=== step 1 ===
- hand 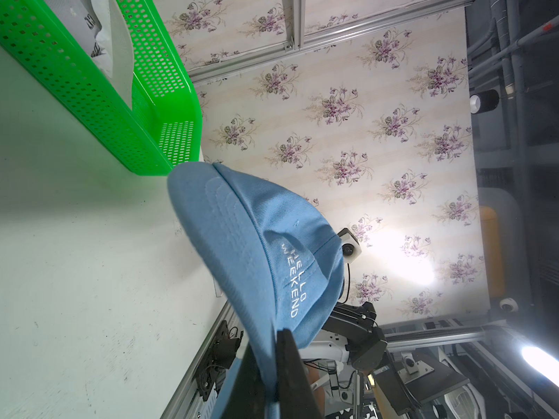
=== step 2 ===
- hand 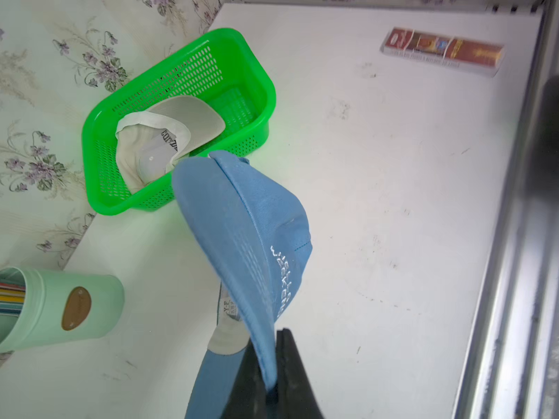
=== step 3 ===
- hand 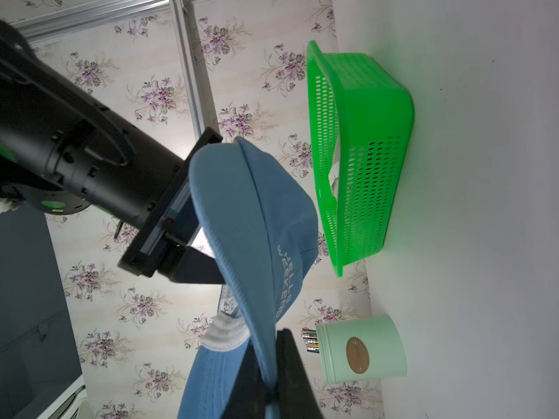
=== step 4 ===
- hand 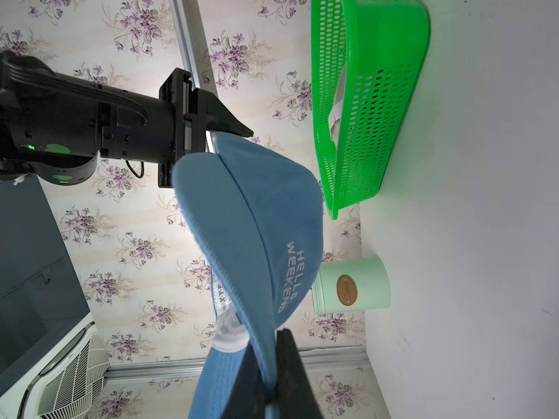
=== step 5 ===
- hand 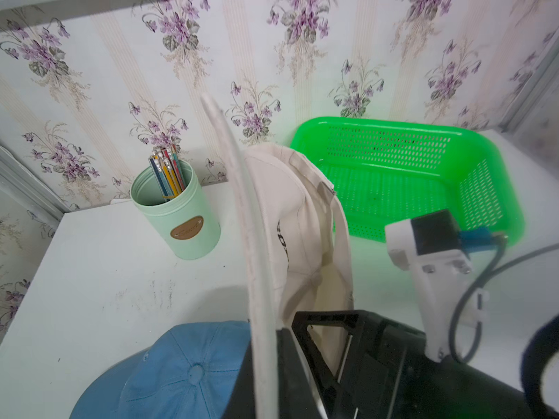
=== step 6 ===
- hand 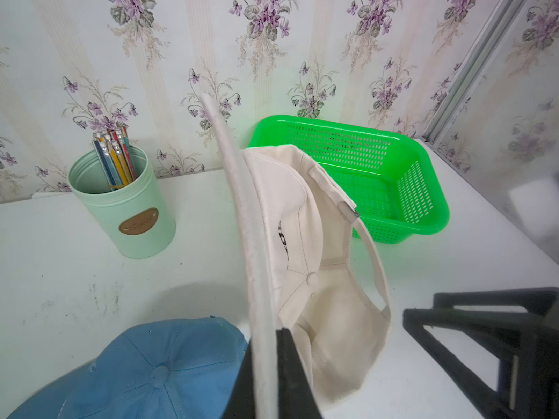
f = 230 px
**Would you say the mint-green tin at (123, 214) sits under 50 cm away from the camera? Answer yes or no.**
Yes

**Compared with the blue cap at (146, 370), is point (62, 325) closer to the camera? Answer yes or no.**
No

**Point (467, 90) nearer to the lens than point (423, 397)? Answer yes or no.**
No

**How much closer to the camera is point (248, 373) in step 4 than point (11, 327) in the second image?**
25.3 cm

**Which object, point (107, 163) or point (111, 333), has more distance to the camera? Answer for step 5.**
Point (107, 163)

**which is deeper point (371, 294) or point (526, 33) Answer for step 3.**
Point (371, 294)

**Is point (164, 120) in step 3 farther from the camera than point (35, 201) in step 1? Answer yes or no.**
Yes

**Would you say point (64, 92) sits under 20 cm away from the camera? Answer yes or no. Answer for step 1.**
No

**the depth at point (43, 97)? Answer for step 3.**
12.3 cm

